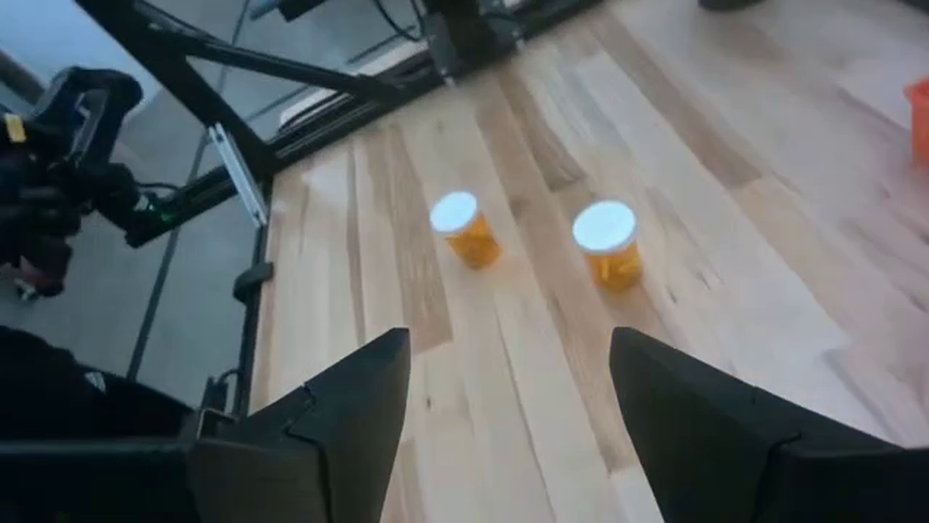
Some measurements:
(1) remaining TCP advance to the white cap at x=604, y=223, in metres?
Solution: ~0.239 m
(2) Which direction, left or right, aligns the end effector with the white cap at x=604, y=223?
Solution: right
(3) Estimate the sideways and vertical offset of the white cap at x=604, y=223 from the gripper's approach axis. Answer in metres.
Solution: right 0.091 m, then down 0.037 m
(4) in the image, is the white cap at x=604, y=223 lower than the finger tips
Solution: no
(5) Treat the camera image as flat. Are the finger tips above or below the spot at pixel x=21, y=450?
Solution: above
